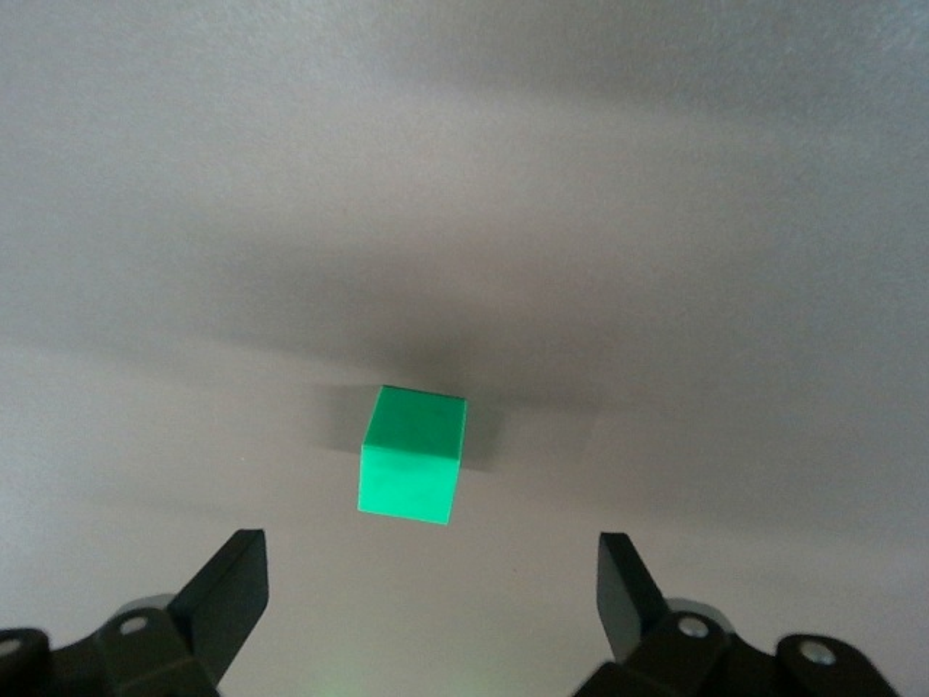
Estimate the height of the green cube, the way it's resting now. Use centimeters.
It stands 3.3 centimetres high.
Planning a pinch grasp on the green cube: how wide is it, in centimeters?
About 3.5 centimetres, judging by the image.
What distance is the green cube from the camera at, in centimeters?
Maybe 20.0 centimetres.
